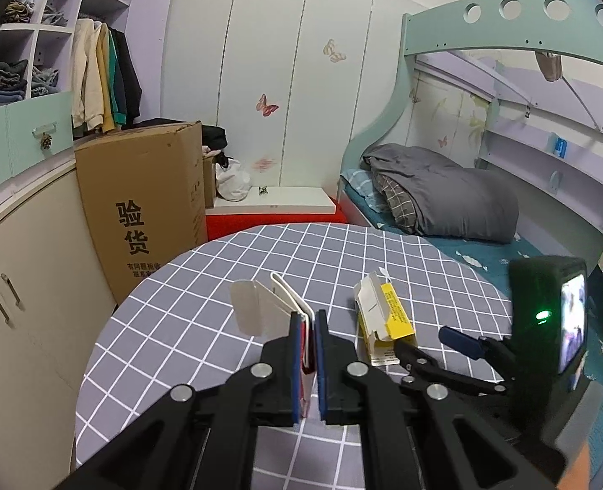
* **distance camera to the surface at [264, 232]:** 41.4 cm
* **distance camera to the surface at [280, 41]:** 109.5 cm
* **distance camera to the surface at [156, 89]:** 104.7 cm
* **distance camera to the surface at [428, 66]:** 122.0 cm
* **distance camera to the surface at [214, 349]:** 21.8 cm
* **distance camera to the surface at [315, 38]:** 111.2 cm
